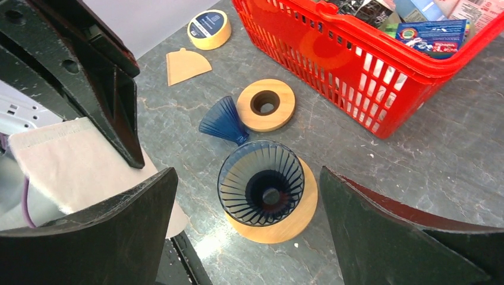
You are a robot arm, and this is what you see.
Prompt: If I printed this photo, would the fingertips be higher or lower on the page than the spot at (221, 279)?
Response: Higher.

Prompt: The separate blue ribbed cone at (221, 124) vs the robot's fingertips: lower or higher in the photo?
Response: Higher.

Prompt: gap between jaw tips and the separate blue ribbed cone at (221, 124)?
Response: Approx. 34 cm.

